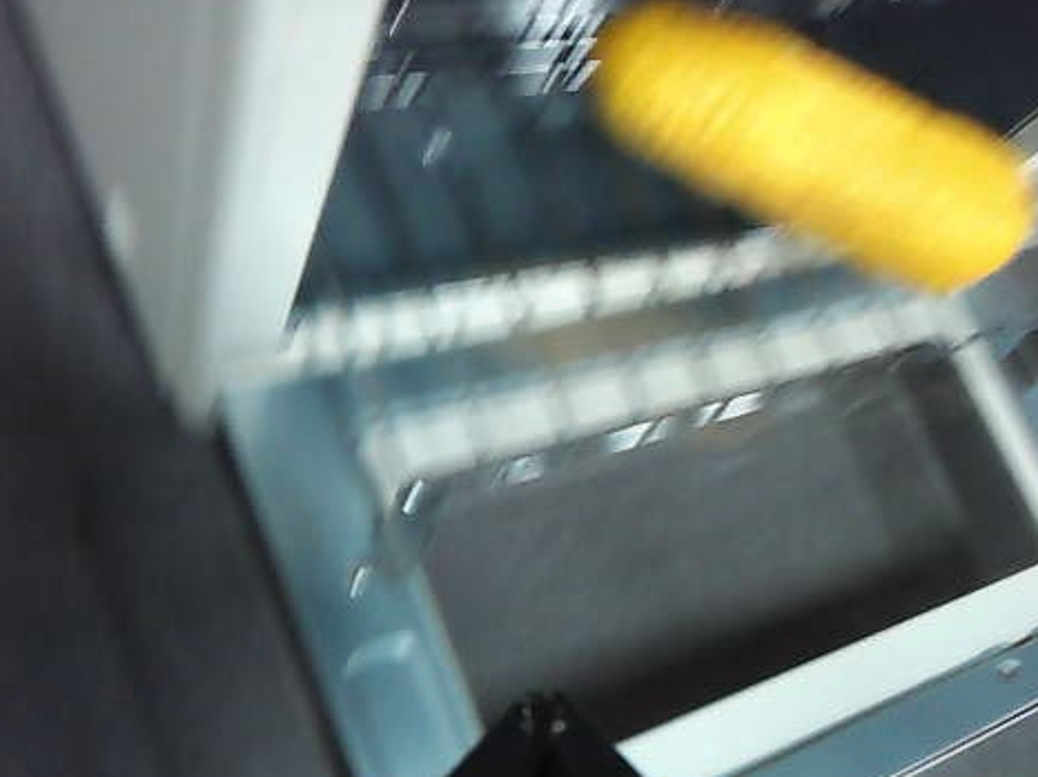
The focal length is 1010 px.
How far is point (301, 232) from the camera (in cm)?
20.5
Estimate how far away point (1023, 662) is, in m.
0.33
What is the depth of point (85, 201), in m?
0.30
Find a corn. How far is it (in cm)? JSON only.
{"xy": [771, 123], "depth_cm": 24.8}
